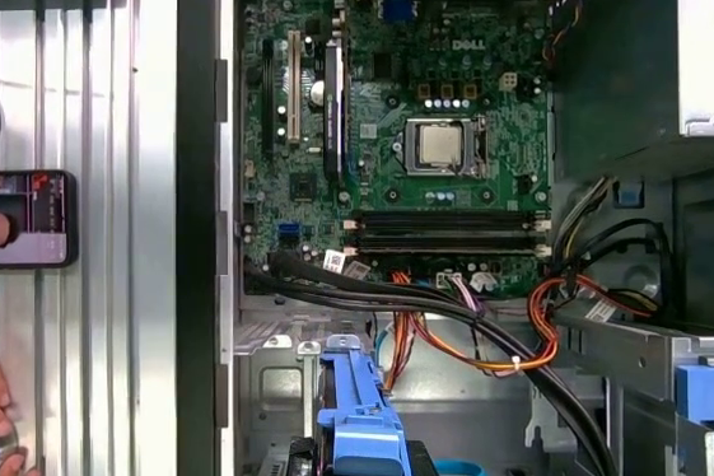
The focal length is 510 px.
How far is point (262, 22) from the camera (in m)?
0.400
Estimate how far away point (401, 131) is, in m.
0.398
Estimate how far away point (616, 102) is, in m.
0.318
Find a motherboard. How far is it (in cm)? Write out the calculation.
Location: (396, 121)
Edges: (243, 135), (546, 151)
Size in pixels = √((546 - 243)² + (151 - 135)²) = 303 px
Actual size ≈ 24.1 cm
Distance = focal length · actual size / size in pixels = 510 · 24.1 / 303 = 40.6 cm
